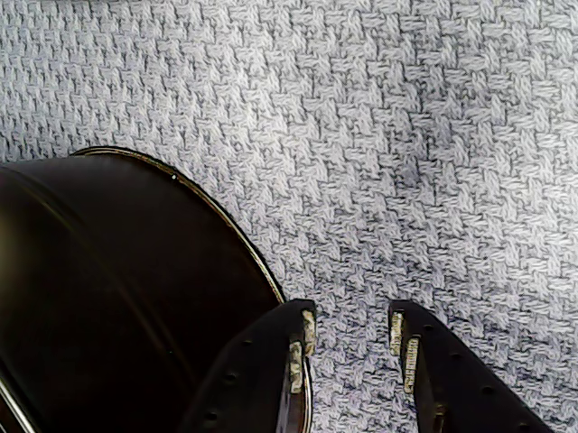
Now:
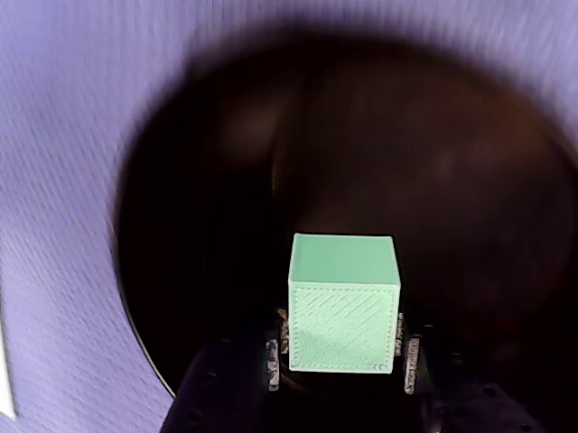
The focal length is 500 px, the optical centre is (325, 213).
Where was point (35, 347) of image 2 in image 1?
out of view
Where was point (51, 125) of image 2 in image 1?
out of view
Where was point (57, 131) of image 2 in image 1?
out of view
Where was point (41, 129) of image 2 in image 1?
out of view
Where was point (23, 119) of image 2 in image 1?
out of view
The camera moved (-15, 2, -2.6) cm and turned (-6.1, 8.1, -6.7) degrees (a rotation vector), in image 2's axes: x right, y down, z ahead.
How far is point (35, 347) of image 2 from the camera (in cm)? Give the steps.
Same point in image 1: out of view, so can't triangulate
Depth by eye ≈ 26.5 cm
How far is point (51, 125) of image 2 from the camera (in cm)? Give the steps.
Same point in image 1: out of view, so can't triangulate
Depth by eye ≈ 24.9 cm
